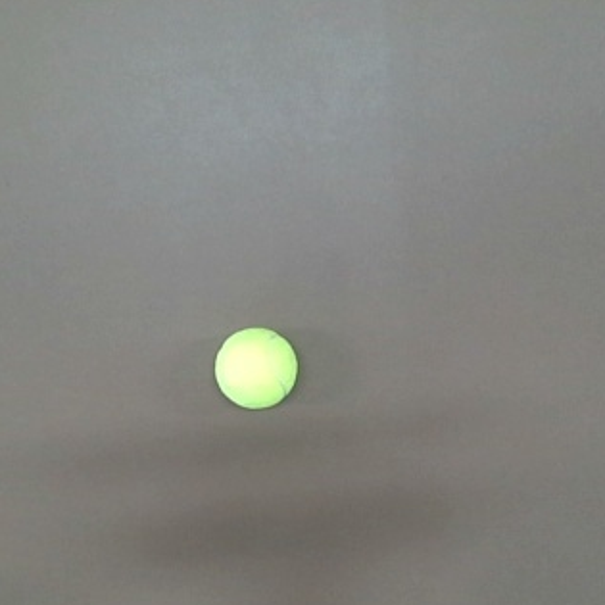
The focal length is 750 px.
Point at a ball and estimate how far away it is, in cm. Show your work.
Location: (258, 369)
Opposite edges: (214, 368), (298, 368)
Span in the image = 298 - 214 = 84 px
True span ~ 6.8 cm
Depth = focal length * true span / span in the image = 750 * 6.8 / 84 = 60.7 cm
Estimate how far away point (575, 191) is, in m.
0.60
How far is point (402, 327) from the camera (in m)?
0.62
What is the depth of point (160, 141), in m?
0.59
